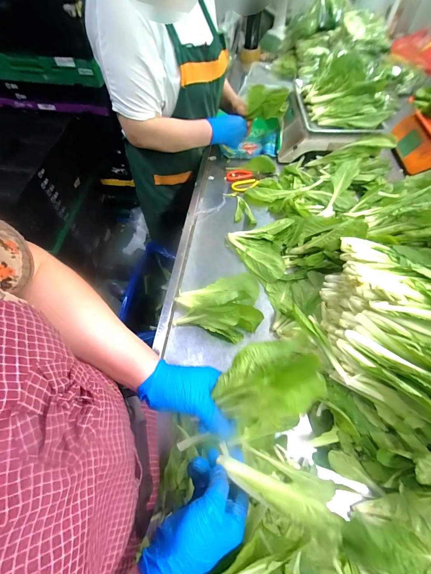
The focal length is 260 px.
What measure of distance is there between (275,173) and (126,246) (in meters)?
1.188

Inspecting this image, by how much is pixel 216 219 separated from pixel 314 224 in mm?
268

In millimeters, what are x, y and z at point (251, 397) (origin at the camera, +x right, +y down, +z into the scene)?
(44, 132, 313)

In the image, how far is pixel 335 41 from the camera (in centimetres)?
107.3

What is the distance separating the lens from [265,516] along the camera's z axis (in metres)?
0.364

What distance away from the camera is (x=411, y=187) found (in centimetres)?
64.4

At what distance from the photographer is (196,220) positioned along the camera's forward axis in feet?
2.416

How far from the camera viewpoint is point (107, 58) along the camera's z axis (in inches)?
21.90

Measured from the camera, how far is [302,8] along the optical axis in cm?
130.2

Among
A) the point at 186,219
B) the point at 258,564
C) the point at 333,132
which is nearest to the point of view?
the point at 258,564

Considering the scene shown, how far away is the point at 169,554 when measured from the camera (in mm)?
262

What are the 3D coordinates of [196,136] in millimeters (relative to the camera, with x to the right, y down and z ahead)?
(-52, -417, 723)

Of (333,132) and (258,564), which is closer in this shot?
(258,564)

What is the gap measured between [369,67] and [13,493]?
1.440 metres

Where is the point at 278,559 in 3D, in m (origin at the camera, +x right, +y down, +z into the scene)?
(0.078, 0.338, 0.323)

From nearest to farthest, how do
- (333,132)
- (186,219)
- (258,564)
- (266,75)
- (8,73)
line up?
(258,564), (186,219), (333,132), (8,73), (266,75)

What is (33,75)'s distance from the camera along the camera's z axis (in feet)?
3.287

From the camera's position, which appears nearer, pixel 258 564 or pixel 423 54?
pixel 258 564

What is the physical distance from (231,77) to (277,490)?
155.5cm

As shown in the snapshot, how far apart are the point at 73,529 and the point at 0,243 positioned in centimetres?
25.4

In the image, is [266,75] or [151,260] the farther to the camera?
[266,75]

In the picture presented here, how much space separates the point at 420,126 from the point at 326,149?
304 millimetres

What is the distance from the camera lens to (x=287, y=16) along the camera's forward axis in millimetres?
1341
